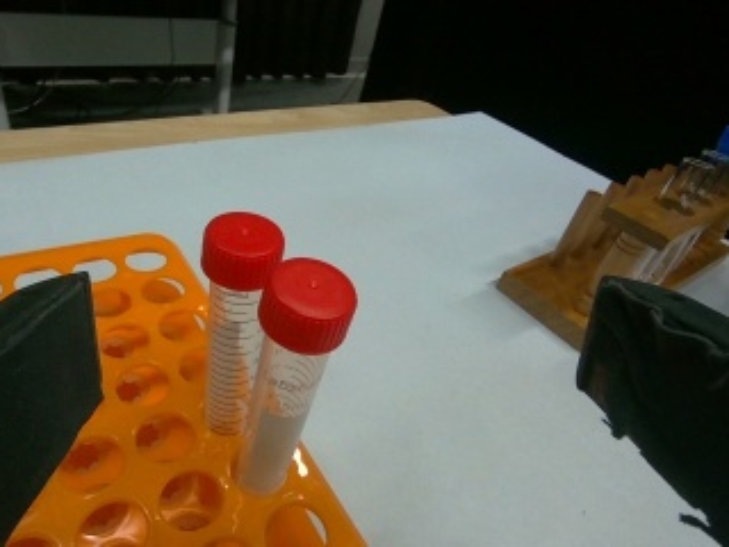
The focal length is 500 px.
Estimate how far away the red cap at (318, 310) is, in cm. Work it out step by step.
Real size ≈ 2.0 cm
Opposite edges: (264, 289), (349, 323)
Size in the image = √((349 − 264)² + (323 − 289)²) = 92 px
Distance = focal length × real size / size in the image = 500 × 2.0 / 92 = 10.9 cm
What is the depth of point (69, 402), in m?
0.08
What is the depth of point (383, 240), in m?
0.36
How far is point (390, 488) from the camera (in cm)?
21.0
